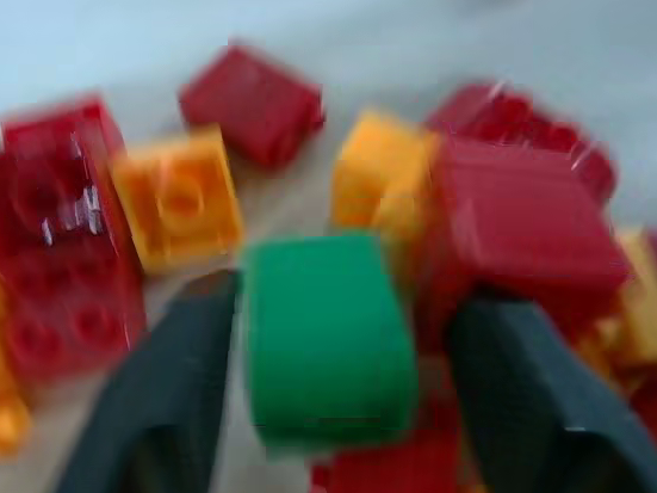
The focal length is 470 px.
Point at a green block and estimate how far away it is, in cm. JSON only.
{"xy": [332, 369], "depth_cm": 8.2}
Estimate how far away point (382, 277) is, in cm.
9.4
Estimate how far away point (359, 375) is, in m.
0.08
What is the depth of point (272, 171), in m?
0.15
